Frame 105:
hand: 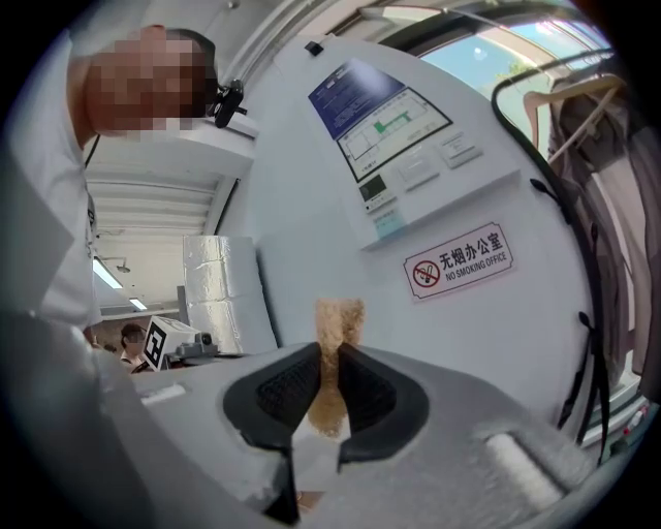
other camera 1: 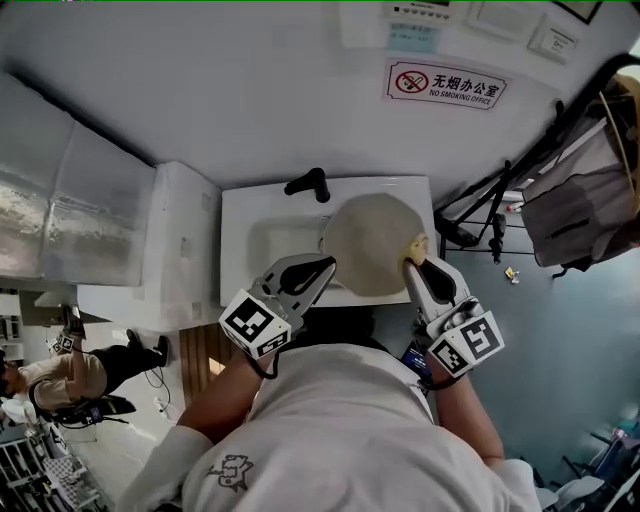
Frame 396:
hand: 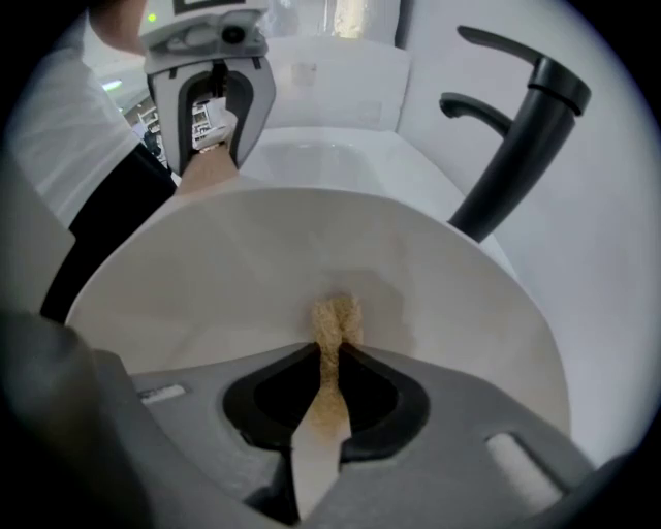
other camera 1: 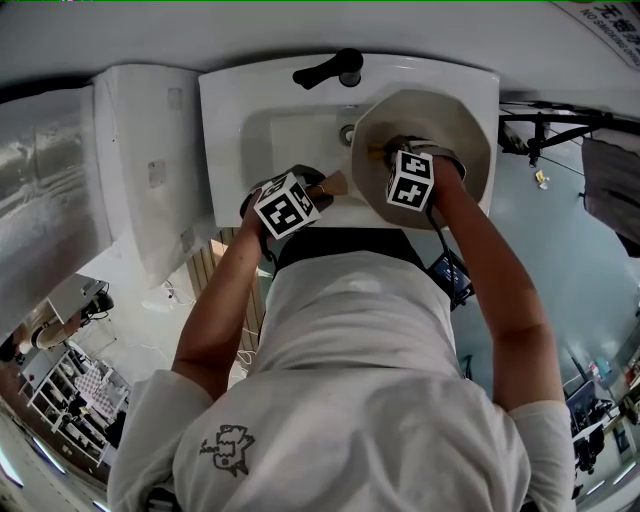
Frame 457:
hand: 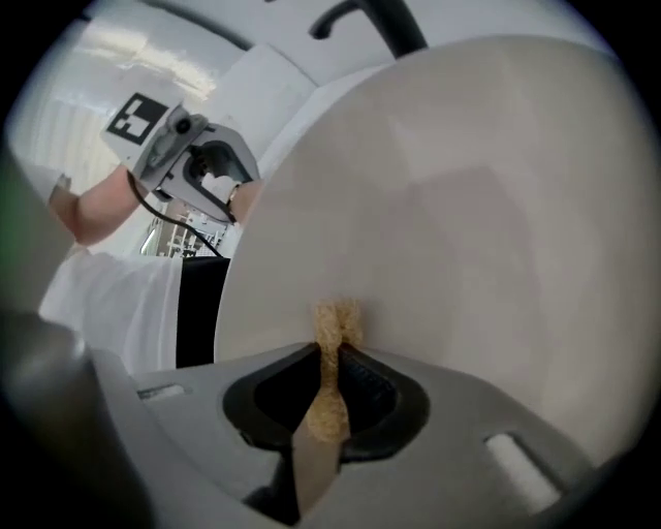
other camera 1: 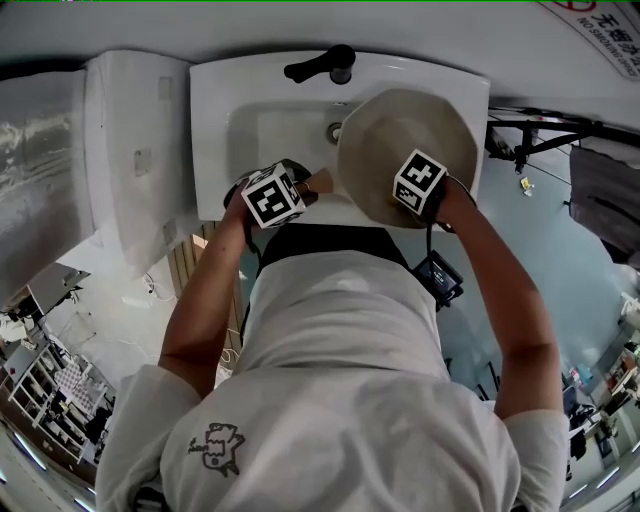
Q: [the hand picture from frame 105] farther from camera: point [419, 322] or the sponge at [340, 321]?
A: Point [419, 322], I'd say.
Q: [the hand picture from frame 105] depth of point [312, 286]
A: Looks like 591 mm.
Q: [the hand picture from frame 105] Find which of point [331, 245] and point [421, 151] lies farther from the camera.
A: I'd go with point [331, 245].
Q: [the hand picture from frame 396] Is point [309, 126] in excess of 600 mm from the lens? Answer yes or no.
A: no
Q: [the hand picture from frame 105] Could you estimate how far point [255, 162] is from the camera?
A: Roughly 985 mm.
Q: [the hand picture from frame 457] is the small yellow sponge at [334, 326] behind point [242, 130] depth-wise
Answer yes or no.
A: no
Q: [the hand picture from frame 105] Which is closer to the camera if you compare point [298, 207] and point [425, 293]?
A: It looks like point [425, 293] is nearer.
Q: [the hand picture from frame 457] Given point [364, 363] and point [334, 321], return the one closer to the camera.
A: Should be point [364, 363].
